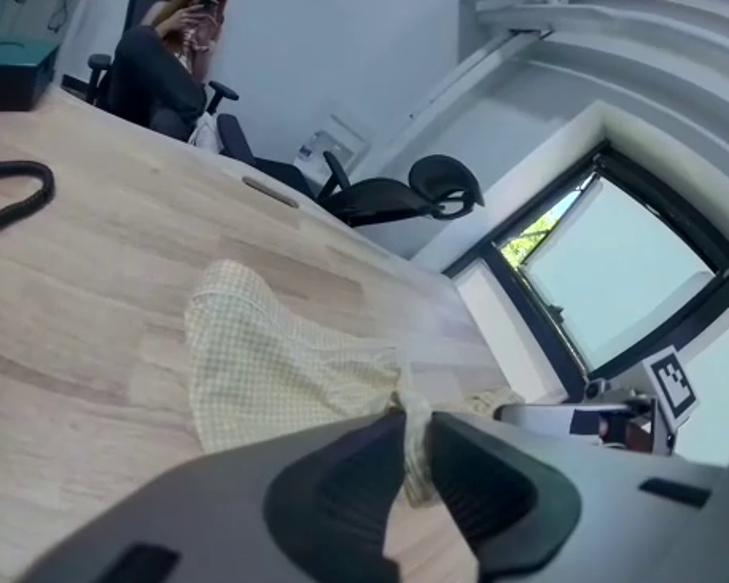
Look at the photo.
> From this vantage point, how far off is the spot at pixel (602, 309)?
roughly 32.0 in
> From this vantage point, how far off is the spot at pixel (338, 367)?
roughly 10.9 in
> From this vantage point, how far off is the spot at pixel (301, 362)?
roughly 9.8 in
> From this vantage point, how far off is the spot at pixel (417, 365)?
roughly 15.4 in
